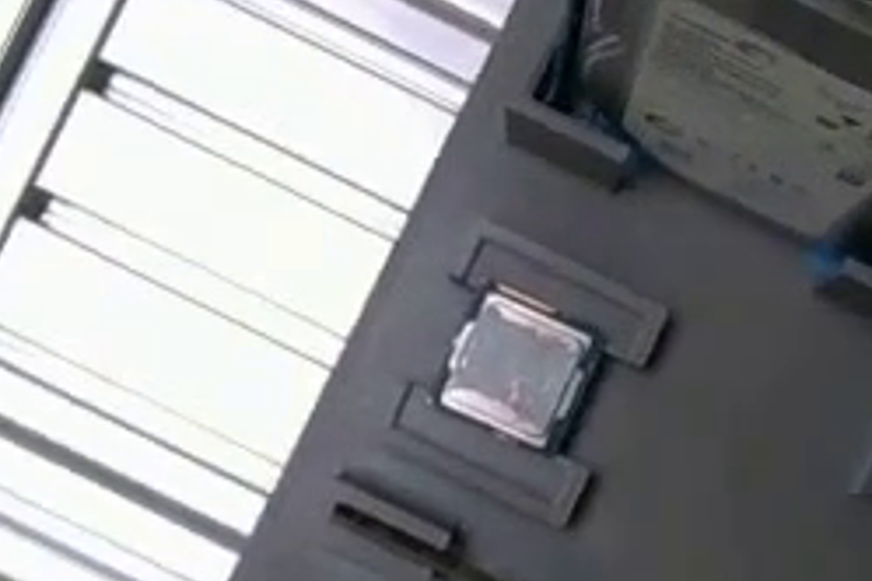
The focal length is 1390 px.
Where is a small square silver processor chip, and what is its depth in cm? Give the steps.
Position in the image: (520, 365)
Edges: (491, 430), (545, 308)
Size in pixels = sqrt((545 - 491)**2 + (430 - 308)**2) = 133 px
Real size ~ 3.5 cm
Distance from the camera = focal length * real size / size in pixels = 1390 * 3.5 / 133 = 36.6 cm
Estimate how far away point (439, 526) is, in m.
0.360
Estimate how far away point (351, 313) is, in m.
0.380
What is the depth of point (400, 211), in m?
0.380
